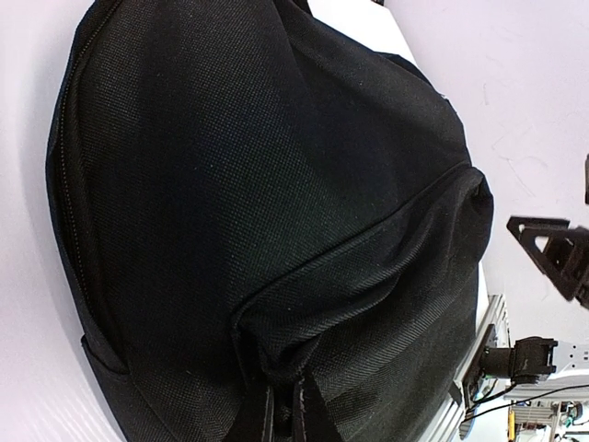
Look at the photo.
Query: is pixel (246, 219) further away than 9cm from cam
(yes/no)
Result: yes
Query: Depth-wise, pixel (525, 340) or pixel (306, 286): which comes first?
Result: pixel (306, 286)
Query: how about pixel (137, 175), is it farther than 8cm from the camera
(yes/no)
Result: yes
